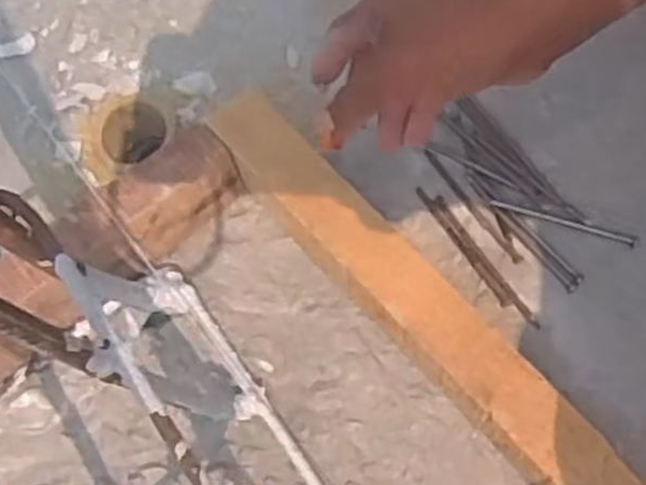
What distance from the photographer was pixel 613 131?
0.565m

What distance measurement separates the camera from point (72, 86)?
2.068 ft

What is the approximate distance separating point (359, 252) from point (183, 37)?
25.0 cm

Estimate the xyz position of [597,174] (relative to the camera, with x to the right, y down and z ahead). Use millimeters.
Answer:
(187, -46, 554)

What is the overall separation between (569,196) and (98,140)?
327 mm

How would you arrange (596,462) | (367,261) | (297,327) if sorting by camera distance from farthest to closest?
(297,327), (367,261), (596,462)

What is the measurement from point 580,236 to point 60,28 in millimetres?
413

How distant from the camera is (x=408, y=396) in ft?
1.710

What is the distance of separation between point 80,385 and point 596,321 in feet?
1.070

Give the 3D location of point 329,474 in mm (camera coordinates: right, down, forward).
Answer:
(5, 138, 508)

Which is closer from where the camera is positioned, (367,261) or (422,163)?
(367,261)

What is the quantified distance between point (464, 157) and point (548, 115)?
67 millimetres

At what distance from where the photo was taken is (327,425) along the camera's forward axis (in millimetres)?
517

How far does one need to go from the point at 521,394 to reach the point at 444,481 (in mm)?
85

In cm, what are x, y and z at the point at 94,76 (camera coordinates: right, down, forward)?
(-16.5, -12.1, 63.5)

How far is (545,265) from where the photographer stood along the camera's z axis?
0.536 m

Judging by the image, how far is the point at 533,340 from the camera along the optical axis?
1.714 ft

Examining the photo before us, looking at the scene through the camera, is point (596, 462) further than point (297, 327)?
No

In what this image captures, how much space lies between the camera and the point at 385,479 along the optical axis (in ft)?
1.654

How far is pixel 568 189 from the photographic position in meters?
0.553

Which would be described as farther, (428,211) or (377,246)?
(428,211)

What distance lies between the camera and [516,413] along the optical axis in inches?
17.73

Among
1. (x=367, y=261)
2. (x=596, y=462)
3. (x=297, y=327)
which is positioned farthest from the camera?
(x=297, y=327)
